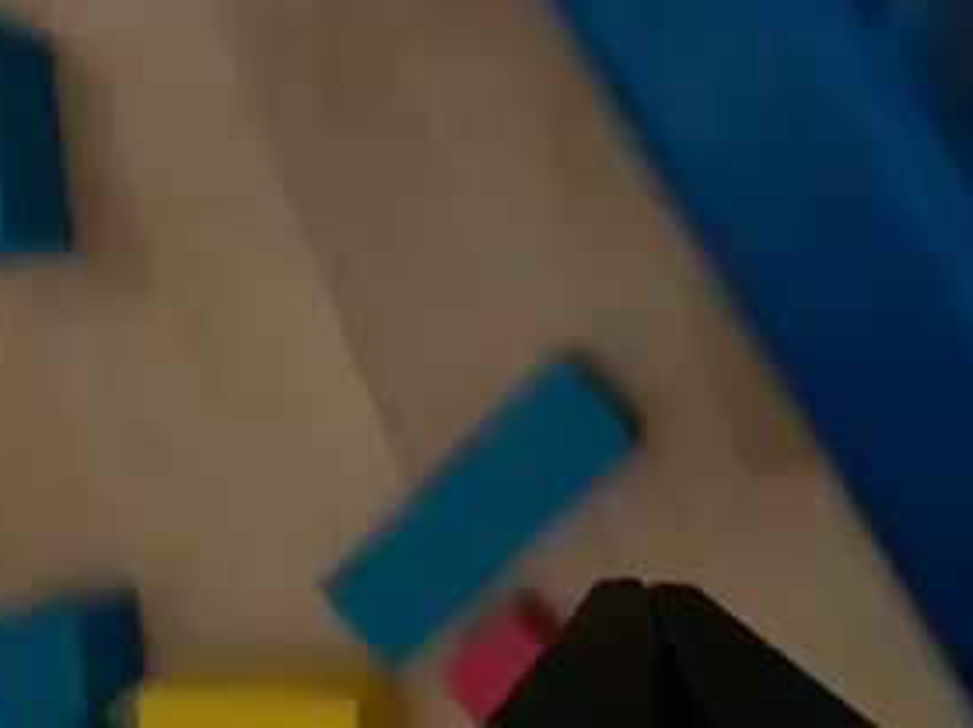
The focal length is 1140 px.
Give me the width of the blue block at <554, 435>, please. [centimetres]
around 2.9 centimetres
